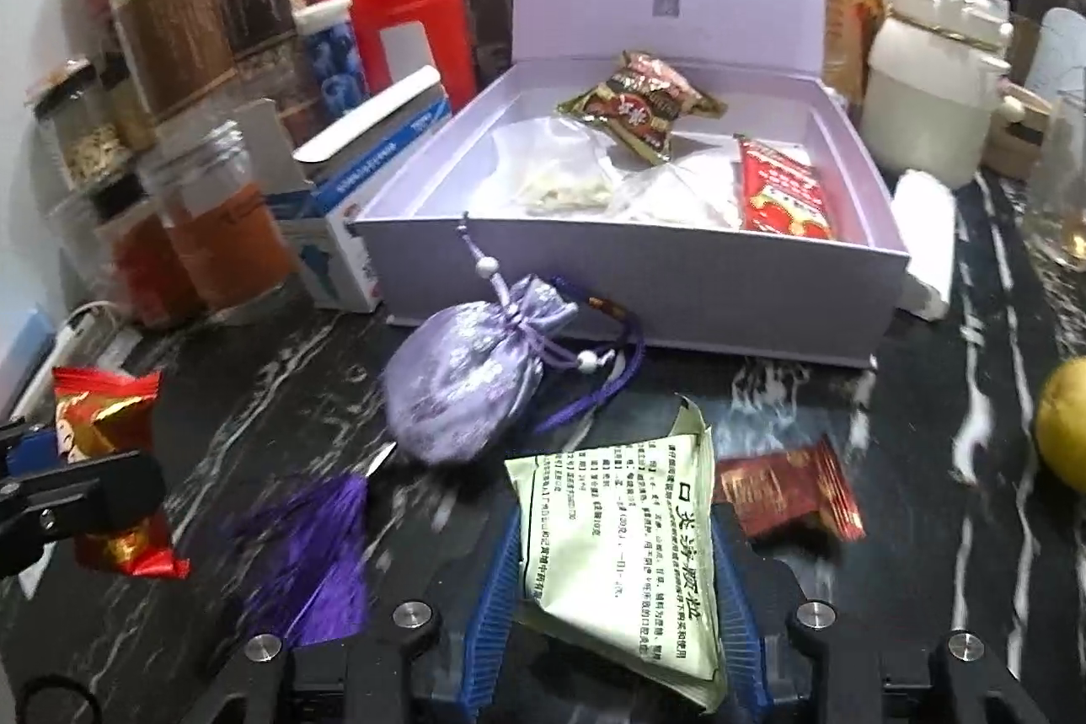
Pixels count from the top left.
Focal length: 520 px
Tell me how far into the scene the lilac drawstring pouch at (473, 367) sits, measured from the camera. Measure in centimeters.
16.7 cm
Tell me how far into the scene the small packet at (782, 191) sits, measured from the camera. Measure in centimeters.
25.2 cm
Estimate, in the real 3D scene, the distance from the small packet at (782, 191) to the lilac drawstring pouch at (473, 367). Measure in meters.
0.186 m
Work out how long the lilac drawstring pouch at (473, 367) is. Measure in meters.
0.077 m
